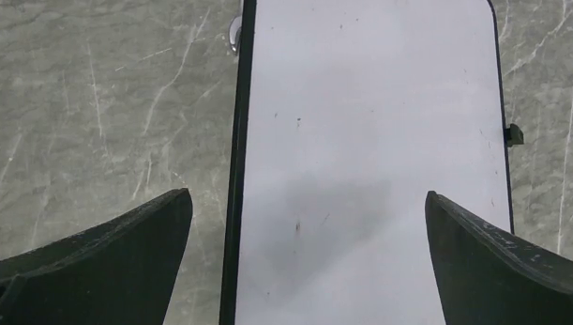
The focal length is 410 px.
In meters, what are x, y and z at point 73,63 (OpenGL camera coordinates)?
(-0.181, 0.085, -0.360)

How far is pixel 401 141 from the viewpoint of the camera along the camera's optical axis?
0.270 metres

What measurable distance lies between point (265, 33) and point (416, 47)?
0.144 meters

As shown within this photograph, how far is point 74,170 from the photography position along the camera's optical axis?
34.8 cm

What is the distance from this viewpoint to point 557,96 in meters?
0.428

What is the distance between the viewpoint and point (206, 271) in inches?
13.82

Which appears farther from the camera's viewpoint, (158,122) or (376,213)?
(158,122)

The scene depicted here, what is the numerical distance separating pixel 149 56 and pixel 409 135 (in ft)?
0.785

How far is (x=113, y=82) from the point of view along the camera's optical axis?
0.363 meters

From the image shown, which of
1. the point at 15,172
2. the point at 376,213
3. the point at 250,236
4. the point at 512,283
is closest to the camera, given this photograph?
the point at 512,283

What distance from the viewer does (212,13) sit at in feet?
1.258

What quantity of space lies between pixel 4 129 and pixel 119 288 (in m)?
0.311

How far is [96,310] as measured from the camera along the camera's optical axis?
0.306 feet

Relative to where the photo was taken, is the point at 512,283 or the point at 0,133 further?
the point at 0,133

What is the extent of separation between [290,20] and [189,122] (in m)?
0.175

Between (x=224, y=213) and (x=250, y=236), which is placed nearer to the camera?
(x=250, y=236)

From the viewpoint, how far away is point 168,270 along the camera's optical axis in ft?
0.437

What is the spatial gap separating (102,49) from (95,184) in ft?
0.387

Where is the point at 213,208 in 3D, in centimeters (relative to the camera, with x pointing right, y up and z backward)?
(-6.2, -3.9, -35.9)

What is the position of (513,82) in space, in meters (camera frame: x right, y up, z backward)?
(0.250, 0.088, -0.422)

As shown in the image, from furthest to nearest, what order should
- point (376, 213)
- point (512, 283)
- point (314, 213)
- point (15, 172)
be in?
point (15, 172)
point (376, 213)
point (314, 213)
point (512, 283)

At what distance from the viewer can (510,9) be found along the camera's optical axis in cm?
43.5

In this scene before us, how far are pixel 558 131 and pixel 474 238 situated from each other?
41.7 centimetres
